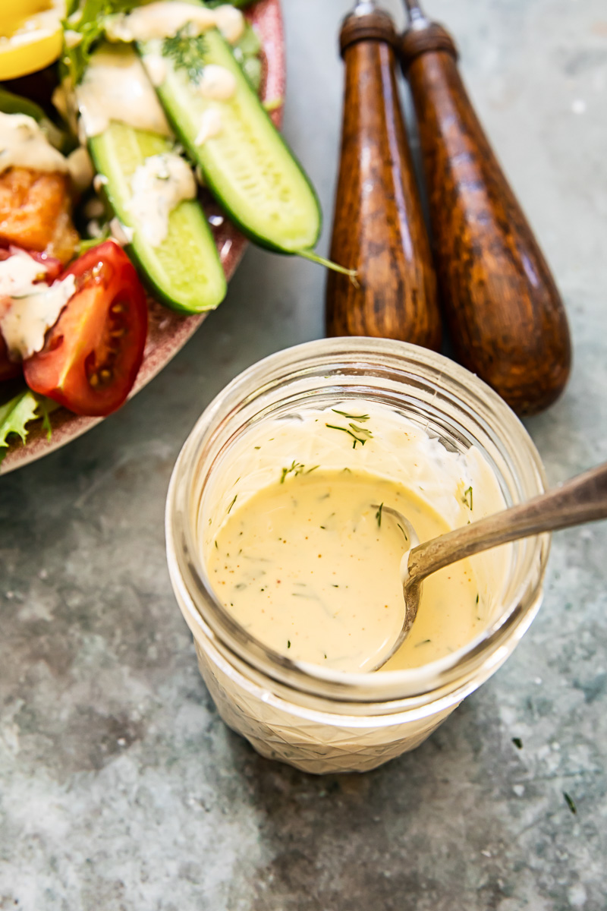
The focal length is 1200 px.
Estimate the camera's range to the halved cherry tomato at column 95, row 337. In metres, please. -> ~0.291 metres
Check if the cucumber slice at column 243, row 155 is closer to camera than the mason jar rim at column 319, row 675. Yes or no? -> No
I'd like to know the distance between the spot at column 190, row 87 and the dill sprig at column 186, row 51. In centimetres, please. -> ~1.1 centimetres
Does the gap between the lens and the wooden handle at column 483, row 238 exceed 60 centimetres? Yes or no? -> No
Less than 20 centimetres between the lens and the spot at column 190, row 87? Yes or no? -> No
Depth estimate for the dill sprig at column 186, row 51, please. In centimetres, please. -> ~31.8 centimetres
